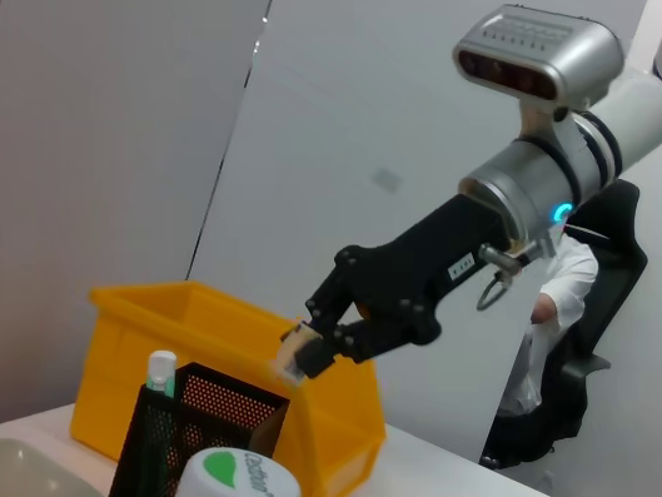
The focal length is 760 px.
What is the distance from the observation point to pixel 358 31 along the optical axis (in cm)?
86.9

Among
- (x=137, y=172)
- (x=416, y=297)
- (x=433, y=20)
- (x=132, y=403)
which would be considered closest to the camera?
(x=416, y=297)

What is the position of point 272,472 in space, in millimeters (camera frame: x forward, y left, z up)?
(208, 16, -61)

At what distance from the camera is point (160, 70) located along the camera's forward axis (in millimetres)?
727

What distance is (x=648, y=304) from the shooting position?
8.364 feet

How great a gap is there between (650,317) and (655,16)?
968 millimetres

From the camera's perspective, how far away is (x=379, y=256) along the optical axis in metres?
0.446

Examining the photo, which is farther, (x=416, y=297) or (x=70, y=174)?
(x=70, y=174)

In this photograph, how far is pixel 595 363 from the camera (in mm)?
2106

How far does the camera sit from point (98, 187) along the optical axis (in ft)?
2.279

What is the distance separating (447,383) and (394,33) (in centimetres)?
40.2

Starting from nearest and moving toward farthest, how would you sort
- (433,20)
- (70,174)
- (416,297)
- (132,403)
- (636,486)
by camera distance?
(416,297)
(132,403)
(70,174)
(433,20)
(636,486)

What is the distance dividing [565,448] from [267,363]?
2.421 m

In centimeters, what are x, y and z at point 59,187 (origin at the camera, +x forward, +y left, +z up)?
(64.4, 22.6, 5.1)

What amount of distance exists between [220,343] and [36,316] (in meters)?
0.233

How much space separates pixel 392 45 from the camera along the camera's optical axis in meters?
0.861

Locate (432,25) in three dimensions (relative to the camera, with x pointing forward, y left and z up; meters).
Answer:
(0.850, -0.112, 0.247)

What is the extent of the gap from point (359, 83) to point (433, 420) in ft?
1.302

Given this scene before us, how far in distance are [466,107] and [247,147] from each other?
260mm

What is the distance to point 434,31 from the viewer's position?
2.788 feet

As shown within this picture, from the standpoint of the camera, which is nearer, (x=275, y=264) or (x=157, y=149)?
(x=157, y=149)

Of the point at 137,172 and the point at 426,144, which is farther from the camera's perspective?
the point at 426,144

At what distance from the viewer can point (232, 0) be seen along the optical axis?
81.1 centimetres
